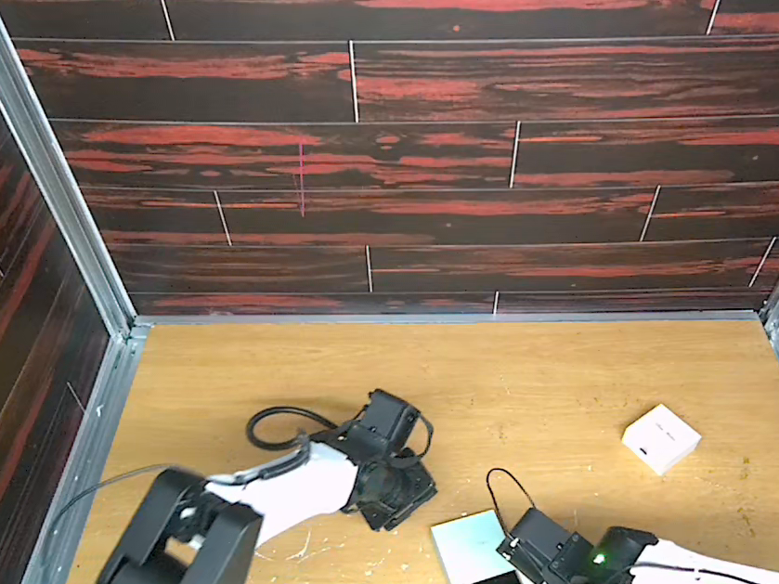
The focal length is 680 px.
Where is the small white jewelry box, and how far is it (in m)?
(660, 440), 1.030 m
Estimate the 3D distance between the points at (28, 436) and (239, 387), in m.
0.315
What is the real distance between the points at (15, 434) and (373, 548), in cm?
52.4
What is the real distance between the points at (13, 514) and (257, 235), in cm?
54.6
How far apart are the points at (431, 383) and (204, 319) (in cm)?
44.3
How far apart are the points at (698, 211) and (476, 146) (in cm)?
38.2
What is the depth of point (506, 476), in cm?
80.2
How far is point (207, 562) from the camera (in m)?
0.501
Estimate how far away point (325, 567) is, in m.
0.936
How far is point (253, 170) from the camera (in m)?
1.002
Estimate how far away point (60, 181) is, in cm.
100.5
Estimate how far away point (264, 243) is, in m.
1.115
